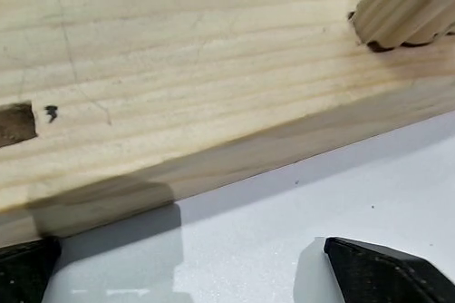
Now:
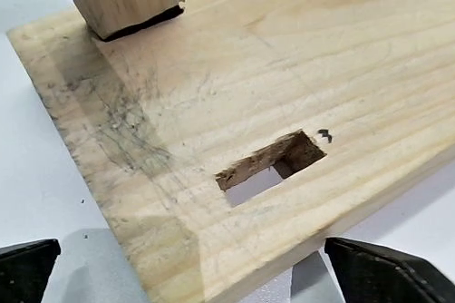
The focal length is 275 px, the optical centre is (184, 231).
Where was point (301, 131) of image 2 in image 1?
moved
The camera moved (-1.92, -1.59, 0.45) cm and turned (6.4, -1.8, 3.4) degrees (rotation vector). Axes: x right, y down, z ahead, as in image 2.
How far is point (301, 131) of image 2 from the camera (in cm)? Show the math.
In image 1: it moved, so can't triangulate
Depth: about 9.7 cm
